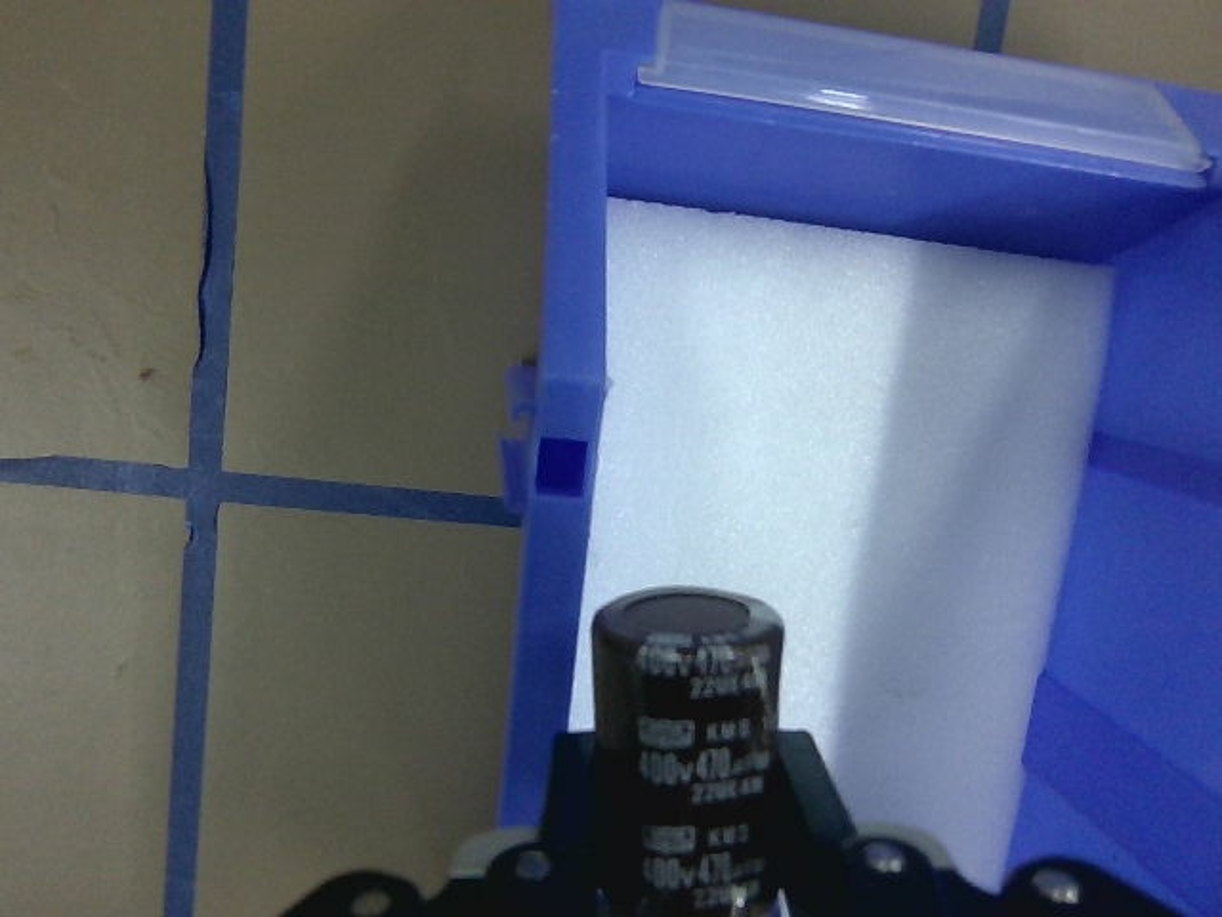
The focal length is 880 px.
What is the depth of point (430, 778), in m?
0.304
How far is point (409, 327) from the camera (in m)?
0.276
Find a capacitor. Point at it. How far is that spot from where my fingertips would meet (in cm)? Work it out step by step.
Where the fingertips would meet: at (682, 784), depth ≈ 16.0 cm
Capacitor: at (684, 658), depth ≈ 12.9 cm
Forward = object depth - fingertip depth = 12.9 - 16.0 = -3.1 cm
Right of the fingertips ≈ -0.2 cm
Down from the fingertips ≈ -3.0 cm
Total distance = sqrt(forward^2 + right^2 + down^2) = sqrt((-3.1)^2 + (-0.2)^2 + (-3.0)^2) = 4.3 cm
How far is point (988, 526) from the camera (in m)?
0.305
